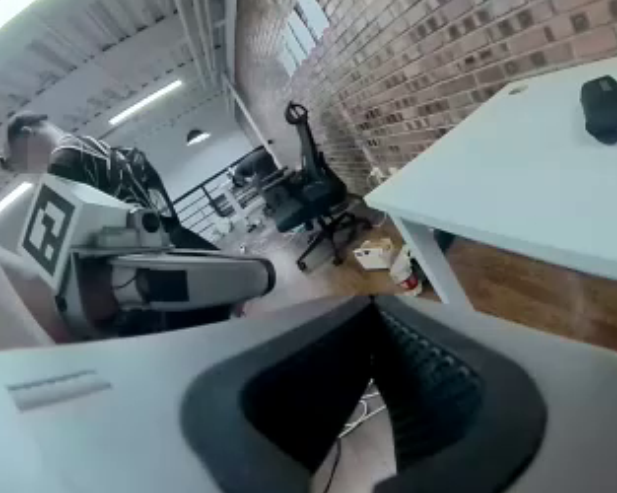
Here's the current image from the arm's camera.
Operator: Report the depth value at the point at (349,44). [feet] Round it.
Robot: 4 feet
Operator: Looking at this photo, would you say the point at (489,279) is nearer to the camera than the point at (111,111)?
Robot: yes
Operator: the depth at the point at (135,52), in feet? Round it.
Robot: 10 feet
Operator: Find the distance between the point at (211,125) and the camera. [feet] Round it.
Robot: 13 feet
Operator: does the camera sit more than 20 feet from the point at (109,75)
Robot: no
